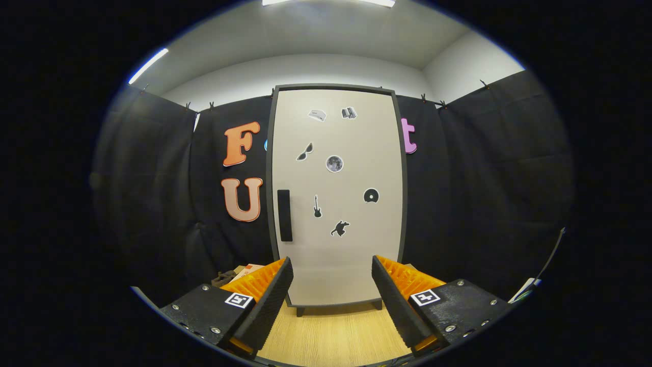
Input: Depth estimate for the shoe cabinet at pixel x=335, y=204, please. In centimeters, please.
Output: About 40.9cm from the camera.
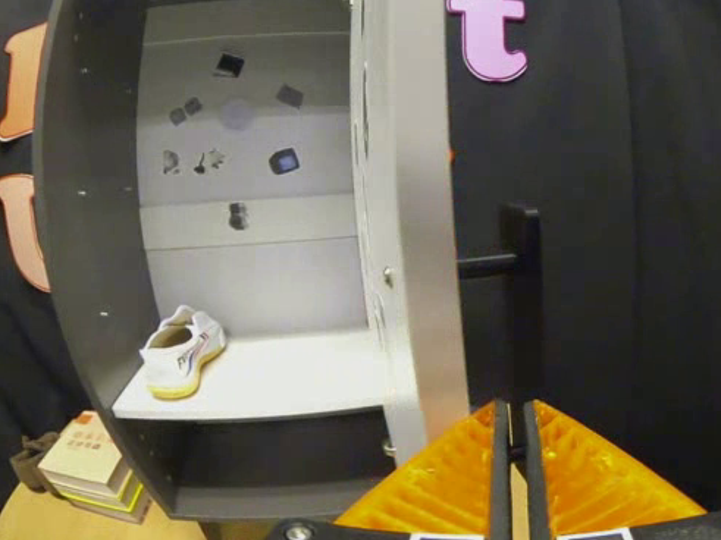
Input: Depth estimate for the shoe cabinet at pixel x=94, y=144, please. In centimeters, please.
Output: About 52.1cm from the camera.
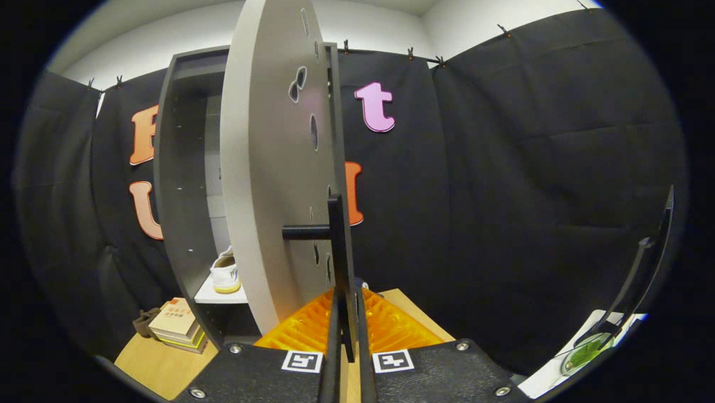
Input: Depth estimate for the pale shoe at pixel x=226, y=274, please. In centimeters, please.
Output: About 43.0cm from the camera.
